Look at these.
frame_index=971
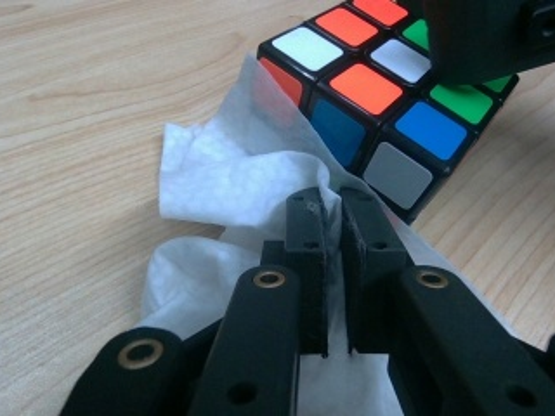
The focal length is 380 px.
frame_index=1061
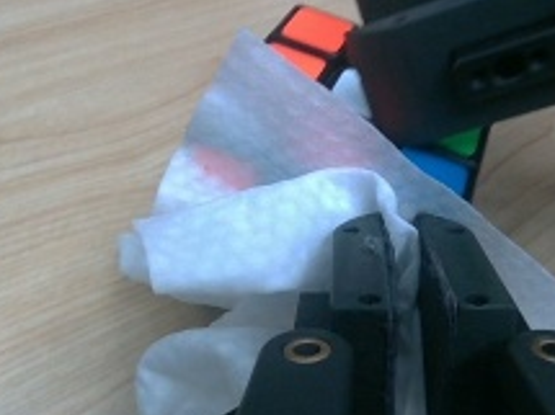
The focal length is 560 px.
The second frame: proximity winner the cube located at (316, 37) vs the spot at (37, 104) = The cube located at (316, 37).
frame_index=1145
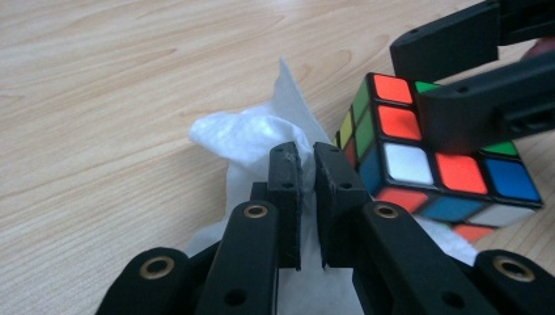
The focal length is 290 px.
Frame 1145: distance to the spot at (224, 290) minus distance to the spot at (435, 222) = -5 centimetres.
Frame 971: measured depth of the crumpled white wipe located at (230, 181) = 10 centimetres.
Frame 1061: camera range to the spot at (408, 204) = 11 centimetres.
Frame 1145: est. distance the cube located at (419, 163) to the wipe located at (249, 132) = 6 centimetres.
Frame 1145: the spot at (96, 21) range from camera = 20 centimetres.
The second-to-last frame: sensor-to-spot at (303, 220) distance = 10 centimetres.
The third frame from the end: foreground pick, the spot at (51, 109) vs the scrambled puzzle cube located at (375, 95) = The scrambled puzzle cube located at (375, 95).
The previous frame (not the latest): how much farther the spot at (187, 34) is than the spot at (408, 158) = 12 centimetres.
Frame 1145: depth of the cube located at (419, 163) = 10 centimetres.
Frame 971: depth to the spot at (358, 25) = 10 centimetres.
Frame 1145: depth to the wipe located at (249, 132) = 10 centimetres.
